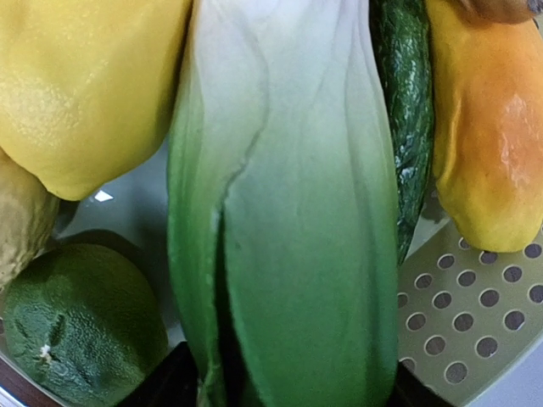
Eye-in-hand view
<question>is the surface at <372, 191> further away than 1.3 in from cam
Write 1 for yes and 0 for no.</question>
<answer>1</answer>
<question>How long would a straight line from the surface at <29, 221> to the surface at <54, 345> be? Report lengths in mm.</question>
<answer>43 mm</answer>
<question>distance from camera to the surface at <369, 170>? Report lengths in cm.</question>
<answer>6.1 cm</answer>
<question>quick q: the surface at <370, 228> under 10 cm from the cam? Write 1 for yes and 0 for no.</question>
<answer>1</answer>
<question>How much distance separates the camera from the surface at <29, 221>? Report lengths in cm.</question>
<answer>6.6 cm</answer>
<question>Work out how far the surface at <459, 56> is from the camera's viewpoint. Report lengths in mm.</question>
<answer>76 mm</answer>
